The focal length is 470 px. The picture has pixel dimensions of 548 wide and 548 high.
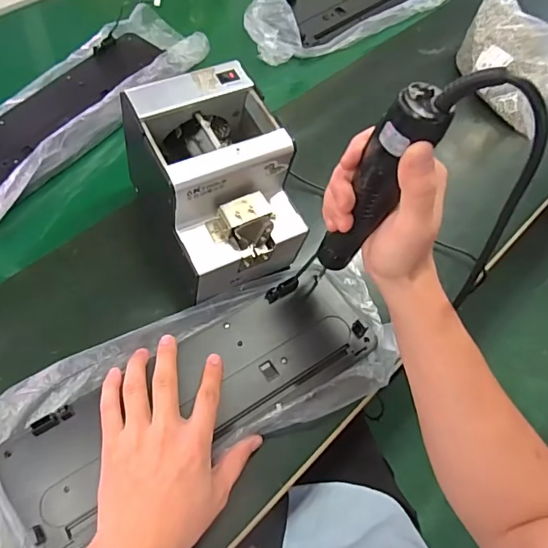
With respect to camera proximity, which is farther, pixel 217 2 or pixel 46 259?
pixel 217 2

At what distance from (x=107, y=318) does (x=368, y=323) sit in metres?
0.271

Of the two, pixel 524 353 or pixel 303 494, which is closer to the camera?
pixel 303 494

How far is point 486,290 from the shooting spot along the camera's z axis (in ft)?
4.422

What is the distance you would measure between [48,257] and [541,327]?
1304mm

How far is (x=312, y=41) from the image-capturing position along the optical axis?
0.704m

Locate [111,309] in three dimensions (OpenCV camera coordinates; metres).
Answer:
(-0.171, 0.037, 0.474)

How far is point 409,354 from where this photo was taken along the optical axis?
419mm

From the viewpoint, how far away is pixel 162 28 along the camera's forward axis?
66.4 centimetres

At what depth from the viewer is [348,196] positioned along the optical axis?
0.378 metres

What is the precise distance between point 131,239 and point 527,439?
41.4 cm

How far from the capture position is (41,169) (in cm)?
49.8

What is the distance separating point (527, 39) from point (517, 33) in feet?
0.062

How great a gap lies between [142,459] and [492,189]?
65.3cm

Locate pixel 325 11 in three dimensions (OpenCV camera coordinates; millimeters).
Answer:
(78, -415, 738)

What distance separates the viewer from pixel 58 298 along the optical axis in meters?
0.466

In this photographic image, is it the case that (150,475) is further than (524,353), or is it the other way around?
(524,353)

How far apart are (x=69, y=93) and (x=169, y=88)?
23.5 cm

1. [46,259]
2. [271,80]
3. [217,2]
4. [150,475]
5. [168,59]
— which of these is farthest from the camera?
[217,2]

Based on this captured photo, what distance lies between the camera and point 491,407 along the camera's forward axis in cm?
40.2

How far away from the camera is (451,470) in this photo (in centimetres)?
42.6

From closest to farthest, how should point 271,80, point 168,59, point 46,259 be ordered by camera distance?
1. point 46,259
2. point 168,59
3. point 271,80

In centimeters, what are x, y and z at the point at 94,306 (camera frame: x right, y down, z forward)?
(-18.9, 3.4, 47.2)
